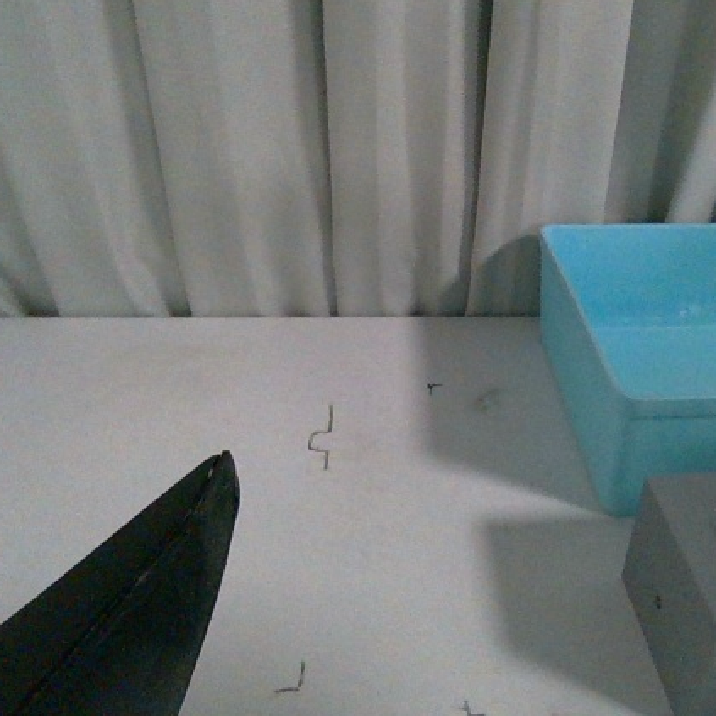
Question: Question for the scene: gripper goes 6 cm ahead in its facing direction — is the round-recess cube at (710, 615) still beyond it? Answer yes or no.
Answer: Yes

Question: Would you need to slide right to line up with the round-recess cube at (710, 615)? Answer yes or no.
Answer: Yes

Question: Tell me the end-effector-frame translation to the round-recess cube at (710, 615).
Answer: 10.6 cm to the right, 17.8 cm down, 10.3 cm forward

